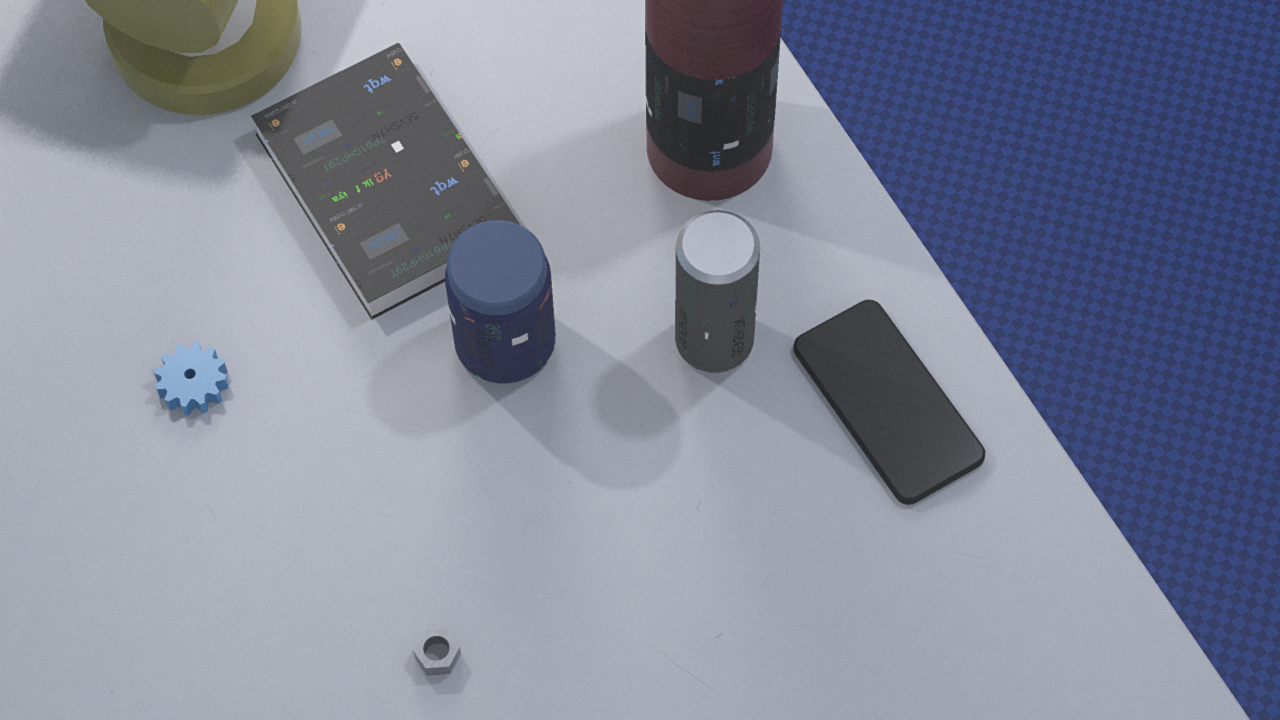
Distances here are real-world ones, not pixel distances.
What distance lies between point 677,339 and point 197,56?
0.395 meters

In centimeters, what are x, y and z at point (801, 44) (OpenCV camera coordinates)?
(17.8, -34.8, 300.9)

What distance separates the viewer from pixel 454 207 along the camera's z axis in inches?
72.89

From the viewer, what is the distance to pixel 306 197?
73.06 inches

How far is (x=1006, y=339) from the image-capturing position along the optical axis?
2845 millimetres

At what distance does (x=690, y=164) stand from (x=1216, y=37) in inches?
52.46

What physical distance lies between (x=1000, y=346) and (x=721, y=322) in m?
1.136

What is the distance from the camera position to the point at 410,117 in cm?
188.4

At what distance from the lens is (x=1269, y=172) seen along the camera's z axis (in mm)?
2932

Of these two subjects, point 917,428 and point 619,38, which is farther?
point 619,38

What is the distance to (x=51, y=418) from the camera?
181.1 centimetres

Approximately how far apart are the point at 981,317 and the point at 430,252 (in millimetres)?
1136

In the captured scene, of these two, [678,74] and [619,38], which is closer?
[678,74]

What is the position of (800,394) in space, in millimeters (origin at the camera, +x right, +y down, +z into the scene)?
(107, 23, 1815)

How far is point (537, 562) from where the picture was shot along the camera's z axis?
1762 mm

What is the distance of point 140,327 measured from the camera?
184.1cm
